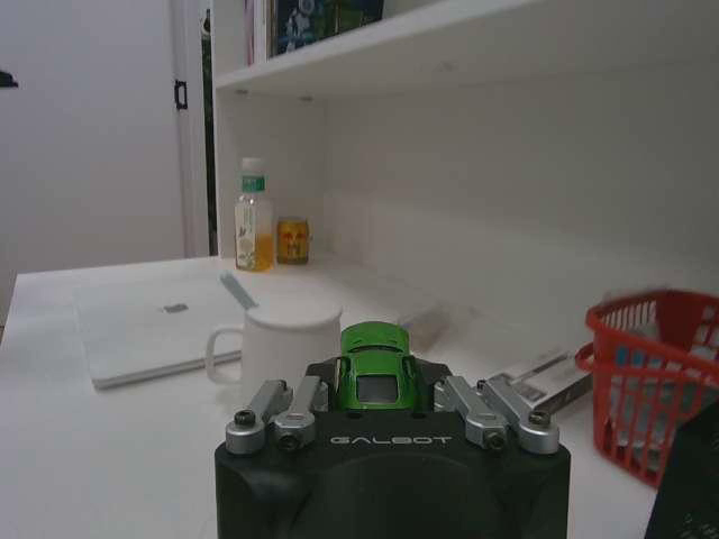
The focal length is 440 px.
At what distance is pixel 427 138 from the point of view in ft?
2.30

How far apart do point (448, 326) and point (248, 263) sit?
39.9 cm

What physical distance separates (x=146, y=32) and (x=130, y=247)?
0.99m

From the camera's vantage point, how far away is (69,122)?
1896 mm

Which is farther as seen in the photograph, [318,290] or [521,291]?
[318,290]

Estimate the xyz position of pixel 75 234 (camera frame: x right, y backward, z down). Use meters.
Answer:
(-1.299, -2.032, -0.179)

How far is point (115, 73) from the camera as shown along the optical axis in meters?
1.93

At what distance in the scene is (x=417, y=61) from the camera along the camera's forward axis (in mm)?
477

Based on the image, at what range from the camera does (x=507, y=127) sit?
57.5cm

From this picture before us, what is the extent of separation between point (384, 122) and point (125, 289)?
0.51m

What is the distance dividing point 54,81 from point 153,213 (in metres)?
0.67

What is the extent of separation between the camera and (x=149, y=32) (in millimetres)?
1941

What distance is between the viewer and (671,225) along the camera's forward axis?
43.2cm

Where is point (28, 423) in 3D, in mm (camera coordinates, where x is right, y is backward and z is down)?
(-271, -362, 126)

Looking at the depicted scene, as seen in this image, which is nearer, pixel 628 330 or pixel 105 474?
pixel 105 474

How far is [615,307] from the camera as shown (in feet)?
1.24

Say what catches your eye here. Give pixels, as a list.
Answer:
- green toy car (373, 368)

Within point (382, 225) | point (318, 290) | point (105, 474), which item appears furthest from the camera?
point (382, 225)
